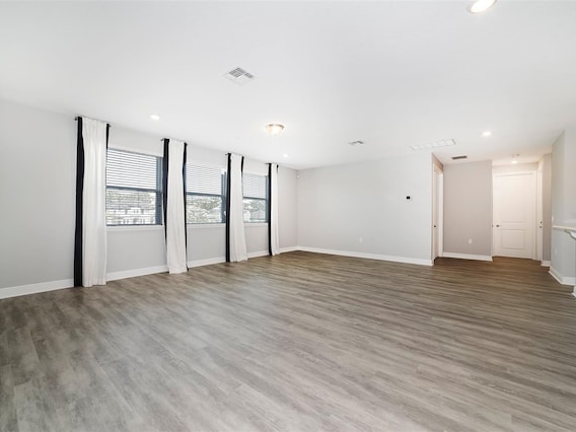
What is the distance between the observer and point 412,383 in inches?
68.8

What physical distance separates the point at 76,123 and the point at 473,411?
593 centimetres

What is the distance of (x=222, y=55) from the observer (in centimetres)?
241

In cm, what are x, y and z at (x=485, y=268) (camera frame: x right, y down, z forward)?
(459, 122, 578)

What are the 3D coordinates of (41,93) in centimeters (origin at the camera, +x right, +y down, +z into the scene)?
(-331, -163, 317)

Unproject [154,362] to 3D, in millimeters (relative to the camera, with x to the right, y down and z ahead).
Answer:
(-1097, 1200, 1963)

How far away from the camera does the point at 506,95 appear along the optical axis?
316cm

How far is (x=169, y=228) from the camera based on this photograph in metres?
4.98

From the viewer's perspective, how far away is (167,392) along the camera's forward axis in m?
1.61

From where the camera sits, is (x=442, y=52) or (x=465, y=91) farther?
(x=465, y=91)

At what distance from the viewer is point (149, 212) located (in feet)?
16.1

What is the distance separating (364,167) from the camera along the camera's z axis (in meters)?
7.16

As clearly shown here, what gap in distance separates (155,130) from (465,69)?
15.7 feet

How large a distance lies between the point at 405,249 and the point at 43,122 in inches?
305

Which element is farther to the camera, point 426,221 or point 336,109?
point 426,221

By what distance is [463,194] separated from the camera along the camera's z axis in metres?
7.17

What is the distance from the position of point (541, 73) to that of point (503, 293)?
10.1 feet

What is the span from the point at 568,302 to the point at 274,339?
13.8 ft

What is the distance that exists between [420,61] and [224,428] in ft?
11.2

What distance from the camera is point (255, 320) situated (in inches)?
109

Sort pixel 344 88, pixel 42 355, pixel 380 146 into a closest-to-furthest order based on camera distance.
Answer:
pixel 42 355
pixel 344 88
pixel 380 146

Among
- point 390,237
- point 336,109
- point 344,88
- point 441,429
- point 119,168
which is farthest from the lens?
point 390,237
